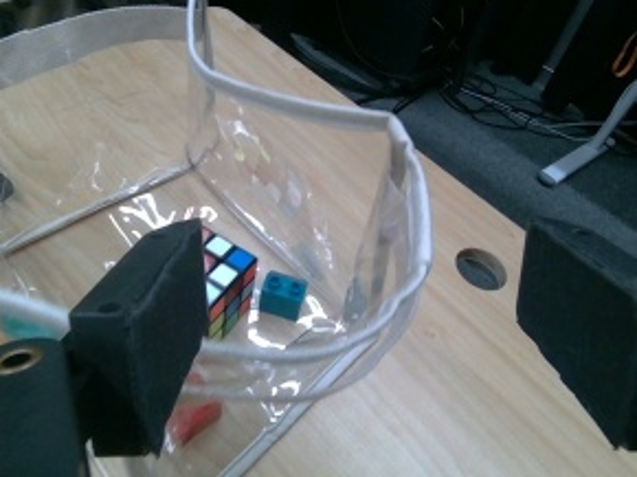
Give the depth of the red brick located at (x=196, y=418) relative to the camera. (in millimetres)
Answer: 295
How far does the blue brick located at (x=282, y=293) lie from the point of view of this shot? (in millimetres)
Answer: 351
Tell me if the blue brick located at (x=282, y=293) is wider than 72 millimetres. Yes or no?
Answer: No
